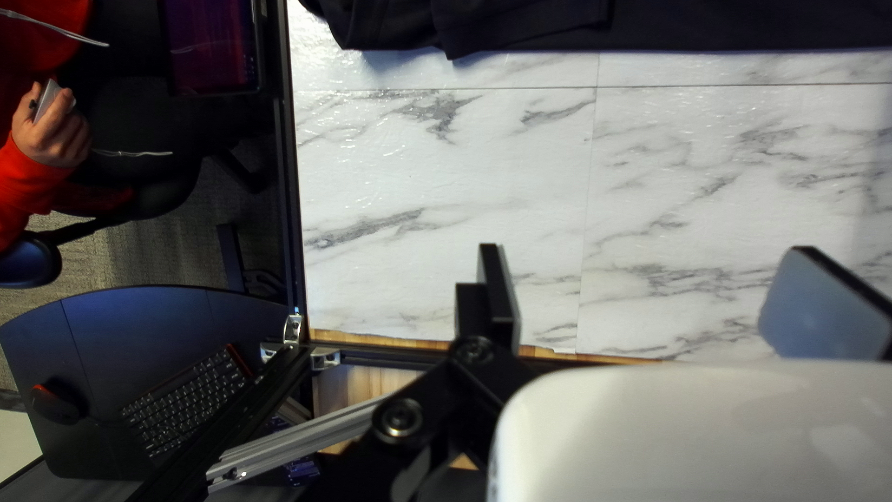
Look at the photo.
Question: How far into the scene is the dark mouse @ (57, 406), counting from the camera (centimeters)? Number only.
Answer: 92.4

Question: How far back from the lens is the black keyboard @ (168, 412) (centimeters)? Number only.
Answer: 88.0

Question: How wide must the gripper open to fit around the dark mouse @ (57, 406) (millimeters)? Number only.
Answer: 64

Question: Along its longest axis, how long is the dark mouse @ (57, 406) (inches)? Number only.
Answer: 4.1

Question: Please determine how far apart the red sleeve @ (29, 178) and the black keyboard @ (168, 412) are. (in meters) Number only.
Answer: 0.443

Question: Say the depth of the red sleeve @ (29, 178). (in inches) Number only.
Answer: 27.5

